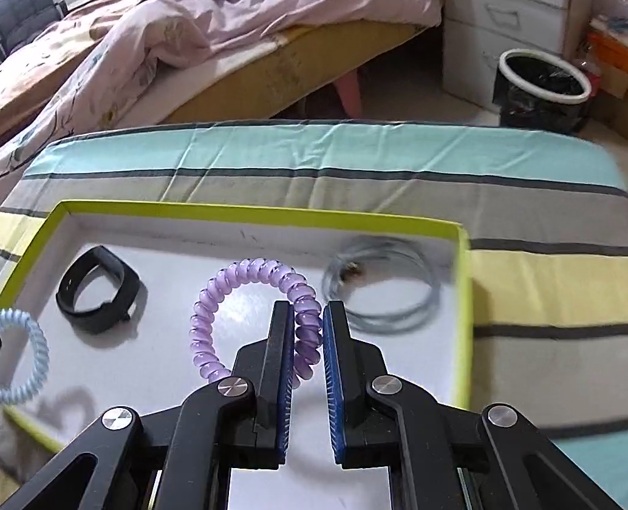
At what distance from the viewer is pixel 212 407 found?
75 millimetres

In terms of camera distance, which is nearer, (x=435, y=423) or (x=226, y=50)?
(x=435, y=423)

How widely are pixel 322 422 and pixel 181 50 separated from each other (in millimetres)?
722

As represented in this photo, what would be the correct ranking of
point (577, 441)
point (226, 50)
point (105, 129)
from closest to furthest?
point (577, 441) < point (105, 129) < point (226, 50)

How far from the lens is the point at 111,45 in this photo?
505 millimetres

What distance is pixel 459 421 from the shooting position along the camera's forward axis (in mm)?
76

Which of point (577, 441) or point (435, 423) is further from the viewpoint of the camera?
point (577, 441)

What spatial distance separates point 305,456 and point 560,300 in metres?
0.15

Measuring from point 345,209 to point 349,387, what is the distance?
0.16 metres

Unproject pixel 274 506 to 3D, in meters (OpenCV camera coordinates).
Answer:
(-0.016, 0.112, 0.137)

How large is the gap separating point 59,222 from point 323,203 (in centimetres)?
20.2

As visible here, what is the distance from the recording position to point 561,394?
140mm

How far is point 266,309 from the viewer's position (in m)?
0.20

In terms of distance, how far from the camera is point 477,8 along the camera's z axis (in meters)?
0.80

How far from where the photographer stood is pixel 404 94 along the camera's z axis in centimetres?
114.5

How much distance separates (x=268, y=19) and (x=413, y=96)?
62.3 centimetres

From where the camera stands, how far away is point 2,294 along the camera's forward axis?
0.634ft

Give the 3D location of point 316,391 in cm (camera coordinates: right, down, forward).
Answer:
(0.1, 6.4, 16.7)

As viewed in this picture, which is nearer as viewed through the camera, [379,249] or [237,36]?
[379,249]

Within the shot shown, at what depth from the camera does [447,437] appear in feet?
0.23

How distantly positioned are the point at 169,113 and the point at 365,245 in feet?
1.97

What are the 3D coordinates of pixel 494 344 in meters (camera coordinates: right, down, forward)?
(0.087, 0.045, 0.163)

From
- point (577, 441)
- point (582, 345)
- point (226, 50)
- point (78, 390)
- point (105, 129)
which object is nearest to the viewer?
point (577, 441)
